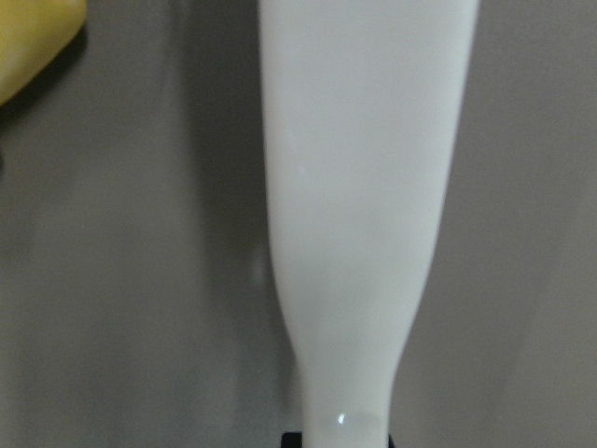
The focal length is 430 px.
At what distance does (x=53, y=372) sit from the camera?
174mm

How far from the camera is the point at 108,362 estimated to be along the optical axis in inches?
6.86

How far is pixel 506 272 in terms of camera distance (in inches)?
6.95

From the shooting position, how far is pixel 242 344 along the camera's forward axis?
0.176m

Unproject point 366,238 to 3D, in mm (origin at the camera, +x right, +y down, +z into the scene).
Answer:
(18, 4, 115)

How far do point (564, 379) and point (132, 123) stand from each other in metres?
0.211

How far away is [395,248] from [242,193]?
0.064 metres

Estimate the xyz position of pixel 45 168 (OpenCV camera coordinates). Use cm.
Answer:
(-8.9, -1.9, 15.1)

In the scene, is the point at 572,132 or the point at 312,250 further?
the point at 572,132

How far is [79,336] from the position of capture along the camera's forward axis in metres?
0.170

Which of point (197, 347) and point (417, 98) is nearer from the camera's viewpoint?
point (417, 98)

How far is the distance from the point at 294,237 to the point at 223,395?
101 millimetres

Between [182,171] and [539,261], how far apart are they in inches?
5.74

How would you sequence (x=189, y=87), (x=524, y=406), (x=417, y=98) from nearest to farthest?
(x=417, y=98) → (x=189, y=87) → (x=524, y=406)

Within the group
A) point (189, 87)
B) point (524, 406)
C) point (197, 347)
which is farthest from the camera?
point (524, 406)

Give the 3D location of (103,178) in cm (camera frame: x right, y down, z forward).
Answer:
(-7.0, -1.6, 15.3)

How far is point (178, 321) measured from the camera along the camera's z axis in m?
0.171

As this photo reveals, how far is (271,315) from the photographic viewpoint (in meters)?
0.174

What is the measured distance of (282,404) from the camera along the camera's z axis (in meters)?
0.186

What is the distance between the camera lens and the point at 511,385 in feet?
0.633

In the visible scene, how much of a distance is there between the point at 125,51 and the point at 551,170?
0.160 meters

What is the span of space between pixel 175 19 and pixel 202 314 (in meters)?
0.107

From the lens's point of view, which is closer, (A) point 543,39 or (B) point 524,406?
(A) point 543,39
